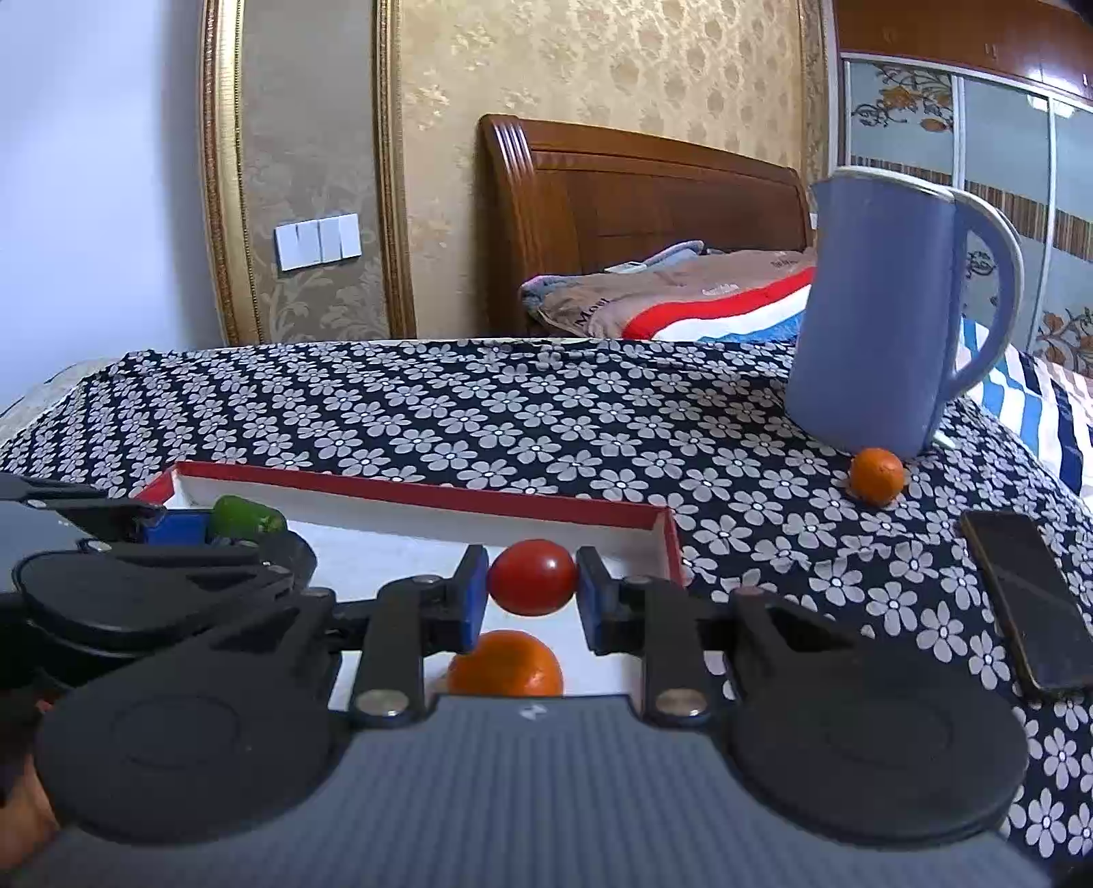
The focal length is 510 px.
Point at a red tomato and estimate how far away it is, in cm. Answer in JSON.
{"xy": [533, 578], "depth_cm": 12.9}
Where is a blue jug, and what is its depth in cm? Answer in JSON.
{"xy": [882, 308], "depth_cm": 32.3}
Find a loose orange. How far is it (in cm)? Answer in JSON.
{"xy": [507, 664], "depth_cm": 17.5}
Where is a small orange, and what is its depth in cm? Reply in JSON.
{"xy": [876, 477], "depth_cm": 29.5}
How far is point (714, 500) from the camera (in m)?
0.32
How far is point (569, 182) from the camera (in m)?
1.19
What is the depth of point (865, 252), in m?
0.32
